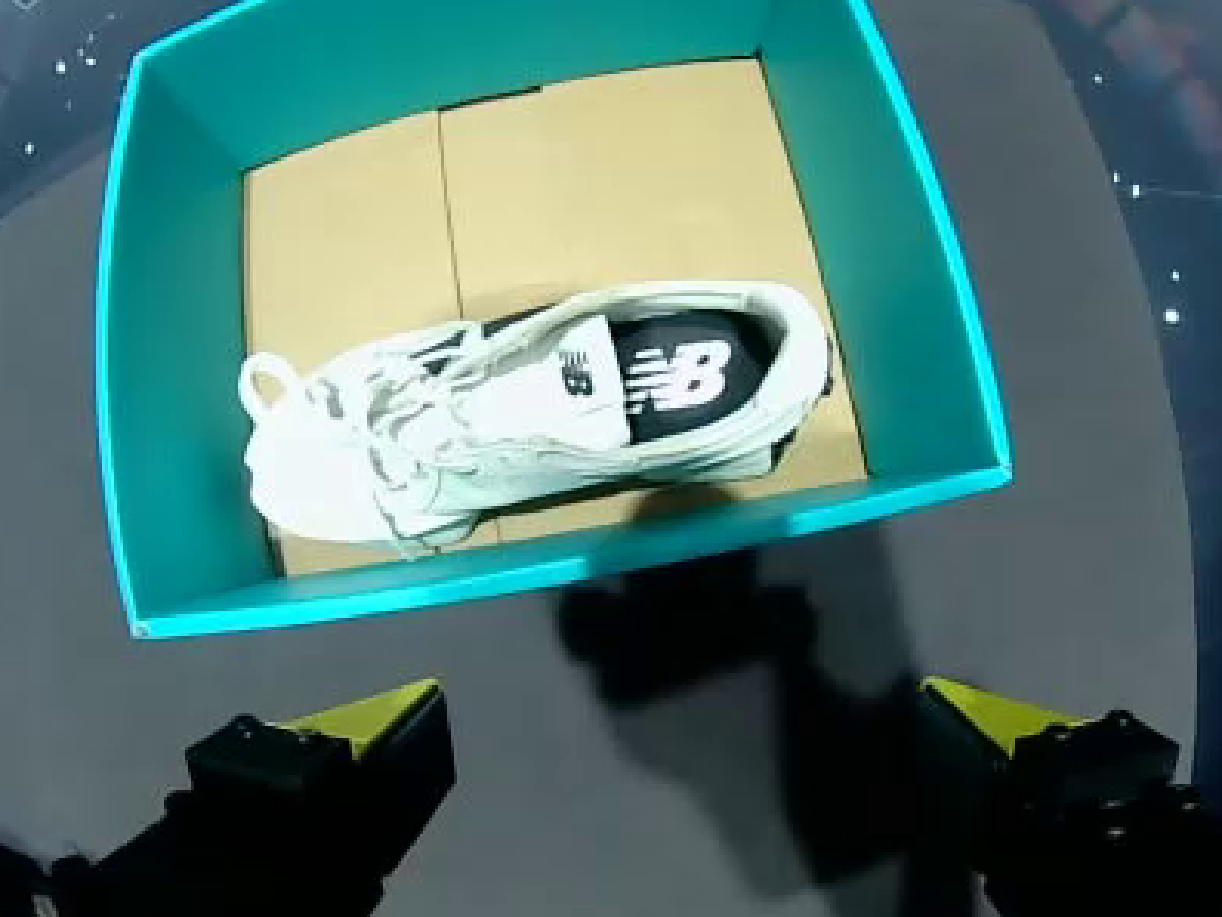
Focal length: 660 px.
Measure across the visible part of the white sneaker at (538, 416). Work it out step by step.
Real size ≈ 7.2 cm
Endpoints: (520, 318), (554, 494)
Size in pixels = √((554 − 520)² + (494 − 318)²) = 179 px
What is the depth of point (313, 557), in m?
0.331
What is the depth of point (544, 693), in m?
0.345
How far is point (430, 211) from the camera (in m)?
0.350
